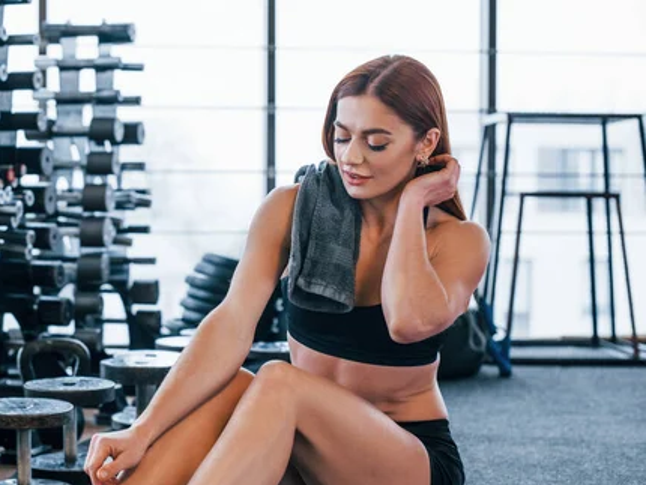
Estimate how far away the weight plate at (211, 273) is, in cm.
447.7
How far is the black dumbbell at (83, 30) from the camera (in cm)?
402.3
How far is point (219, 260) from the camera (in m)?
4.498
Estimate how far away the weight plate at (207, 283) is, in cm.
446.9
